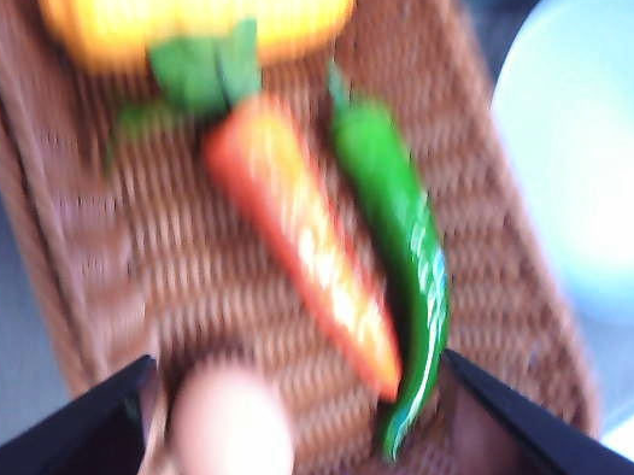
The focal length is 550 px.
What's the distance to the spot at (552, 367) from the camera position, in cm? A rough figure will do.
About 25 cm.
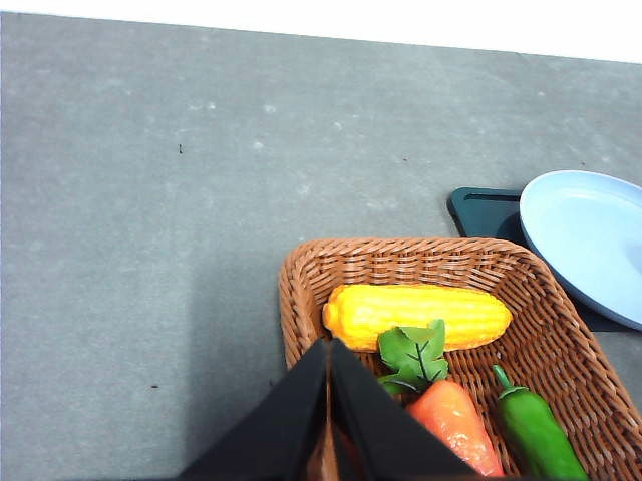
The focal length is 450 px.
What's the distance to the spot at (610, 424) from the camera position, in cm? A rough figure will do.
About 27 cm.
